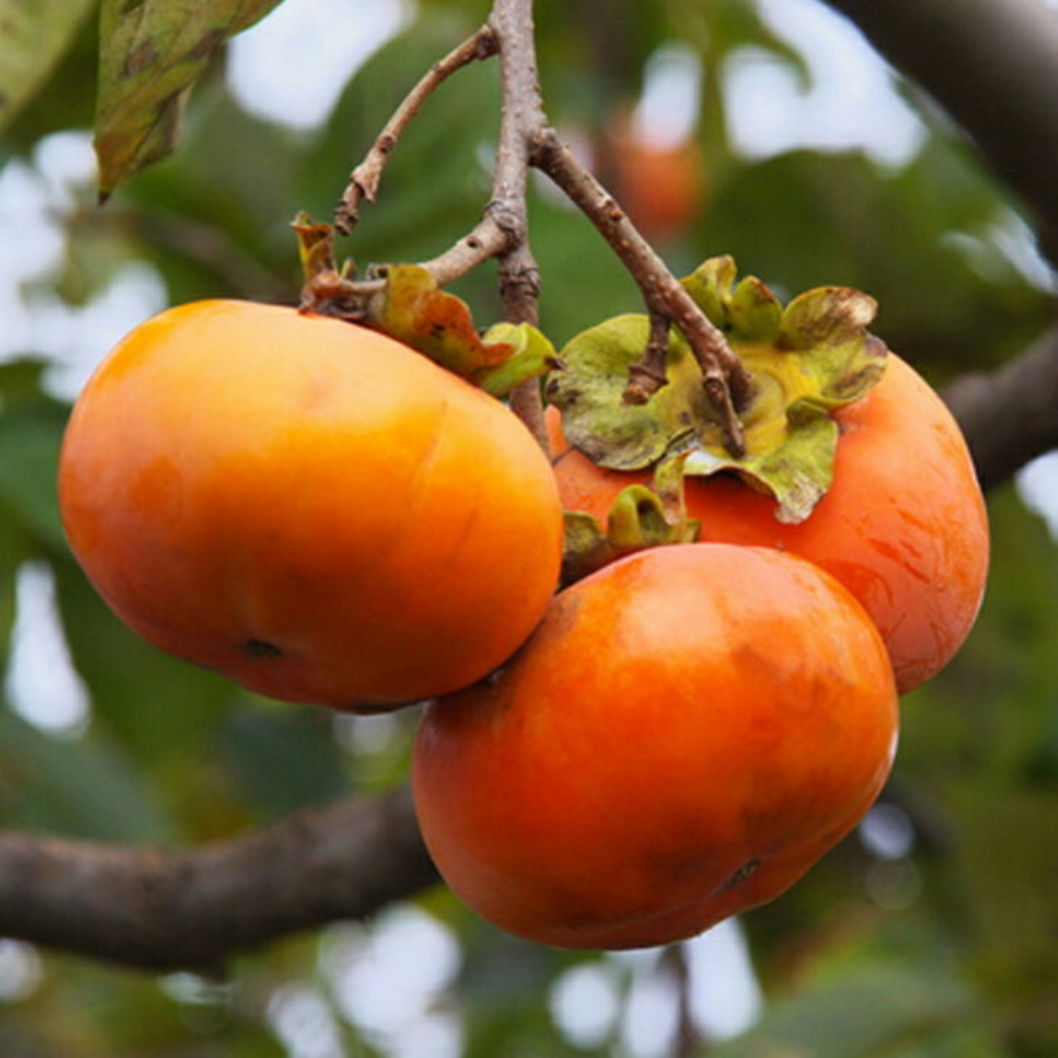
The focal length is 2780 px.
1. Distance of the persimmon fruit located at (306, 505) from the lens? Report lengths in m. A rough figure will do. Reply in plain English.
From the lens, the persimmon fruit located at (306, 505) is about 0.37 meters away.
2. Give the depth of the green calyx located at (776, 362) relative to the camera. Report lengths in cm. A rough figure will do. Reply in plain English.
In camera coordinates, the green calyx located at (776, 362) has a depth of 45 centimeters.
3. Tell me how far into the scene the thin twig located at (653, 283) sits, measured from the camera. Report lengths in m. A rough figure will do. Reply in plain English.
Relative to the camera, the thin twig located at (653, 283) sits at a depth of 0.43 meters.
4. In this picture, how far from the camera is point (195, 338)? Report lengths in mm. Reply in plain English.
The distance between the lens and point (195, 338) is 377 millimeters.
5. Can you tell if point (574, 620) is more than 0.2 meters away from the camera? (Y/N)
Y
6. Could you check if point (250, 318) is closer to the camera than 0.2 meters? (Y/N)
N
